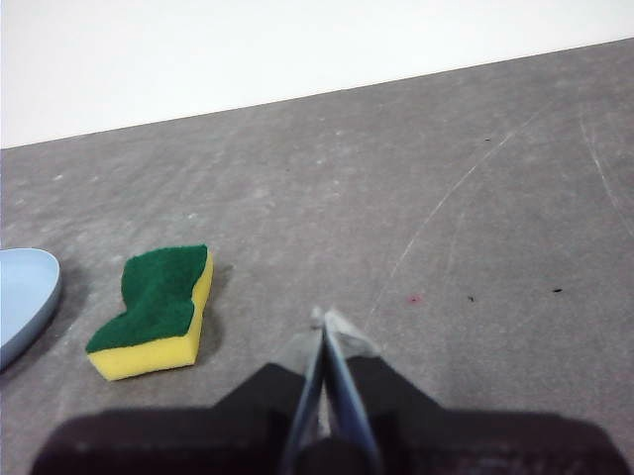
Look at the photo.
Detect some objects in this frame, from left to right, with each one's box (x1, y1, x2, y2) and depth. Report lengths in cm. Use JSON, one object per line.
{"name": "light blue plate", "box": [0, 248, 60, 370], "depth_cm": 41.4}
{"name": "green and yellow sponge", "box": [86, 245, 213, 381], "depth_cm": 31.4}

